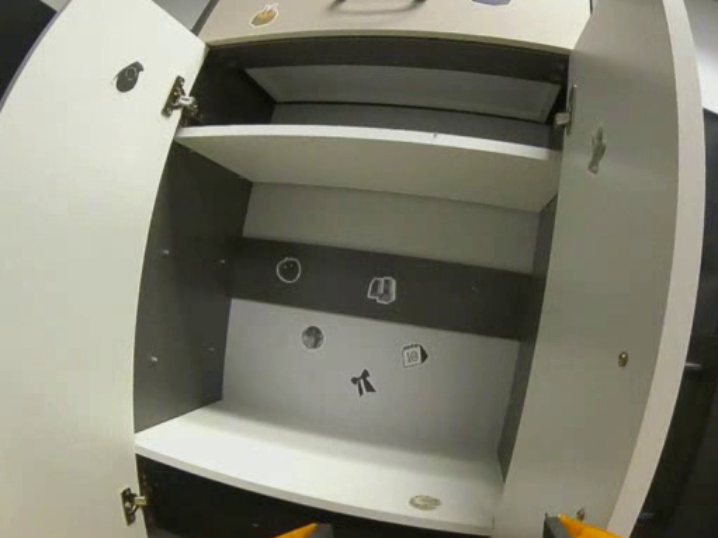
The spot at pixel 85,177 and the shelves at 329,469 differ in depth, and the closer of them is the spot at pixel 85,177.
The spot at pixel 297,82 lies at roughly 66.2 cm from the camera.
From the camera's viewpoint, the closer of the spot at pixel 190,214 and the spot at pixel 285,232 is the spot at pixel 190,214.
The camera sees the spot at pixel 505,65 at a depth of 49.6 cm.
From the spot at pixel 297,82 to the shelves at 329,469 it is 65.0 cm.
